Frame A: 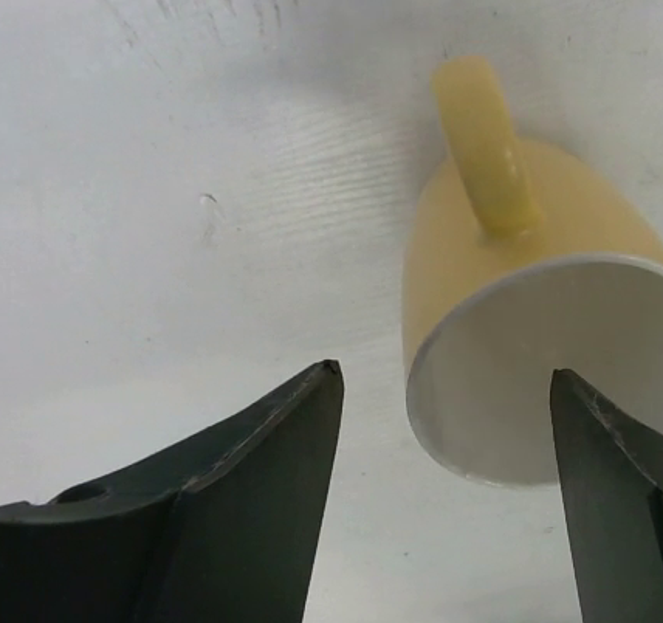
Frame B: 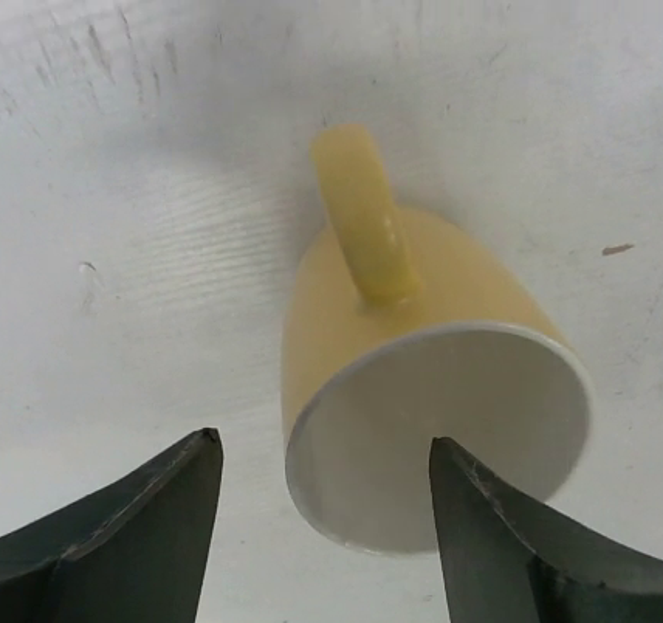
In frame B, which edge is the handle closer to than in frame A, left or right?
left

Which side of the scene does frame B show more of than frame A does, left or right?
right

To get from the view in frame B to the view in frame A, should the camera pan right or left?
left

